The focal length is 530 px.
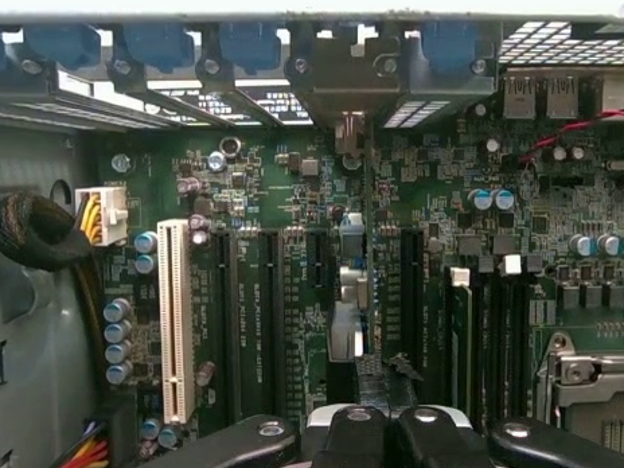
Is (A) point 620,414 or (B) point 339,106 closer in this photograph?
(B) point 339,106

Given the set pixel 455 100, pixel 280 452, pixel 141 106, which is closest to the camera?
pixel 280 452

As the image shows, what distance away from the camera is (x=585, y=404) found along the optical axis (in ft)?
0.762

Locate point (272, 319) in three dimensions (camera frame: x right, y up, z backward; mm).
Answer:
(-17, -37, -238)

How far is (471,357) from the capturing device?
0.746 ft

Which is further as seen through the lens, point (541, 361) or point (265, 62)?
point (541, 361)

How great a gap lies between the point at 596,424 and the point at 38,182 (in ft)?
0.839

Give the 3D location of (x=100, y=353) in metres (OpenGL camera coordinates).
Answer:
(-0.092, -0.052, -0.241)

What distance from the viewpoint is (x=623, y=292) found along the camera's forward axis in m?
0.225

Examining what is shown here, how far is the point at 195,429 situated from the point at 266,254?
0.282 feet

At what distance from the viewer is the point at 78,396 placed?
0.773ft

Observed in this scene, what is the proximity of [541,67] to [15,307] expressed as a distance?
208 millimetres

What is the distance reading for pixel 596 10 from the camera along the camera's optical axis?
0.250ft

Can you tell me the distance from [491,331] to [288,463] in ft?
0.520

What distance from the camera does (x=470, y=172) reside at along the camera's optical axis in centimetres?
22.6

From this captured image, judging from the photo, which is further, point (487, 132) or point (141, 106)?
point (487, 132)

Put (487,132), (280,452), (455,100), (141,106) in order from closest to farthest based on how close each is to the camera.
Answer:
(280,452) < (455,100) < (141,106) < (487,132)

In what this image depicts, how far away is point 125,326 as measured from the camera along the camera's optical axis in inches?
9.46

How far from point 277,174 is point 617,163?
0.149 metres

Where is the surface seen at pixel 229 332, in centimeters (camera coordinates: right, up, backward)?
(-3.6, -4.3, -24.0)

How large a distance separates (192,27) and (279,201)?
0.124 m

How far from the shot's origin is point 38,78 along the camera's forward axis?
125mm

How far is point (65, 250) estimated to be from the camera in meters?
0.191
